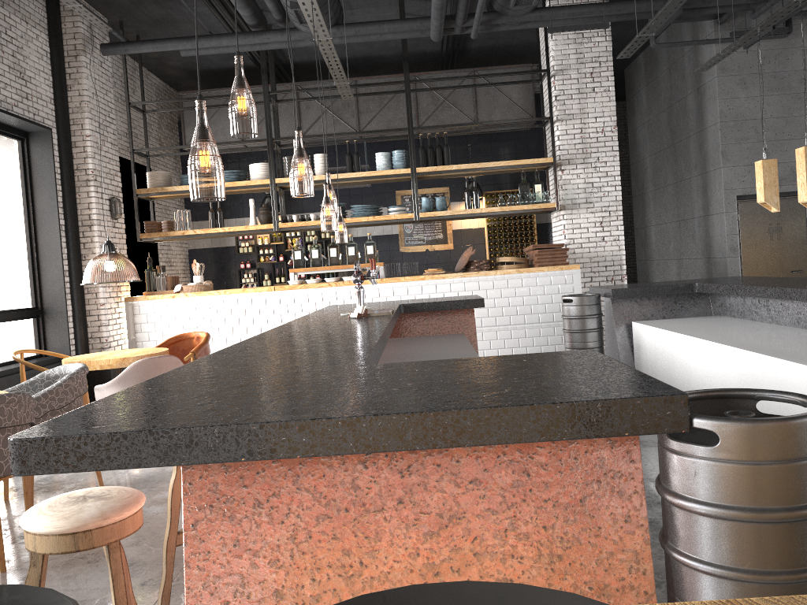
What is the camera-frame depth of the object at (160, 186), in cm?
969.7
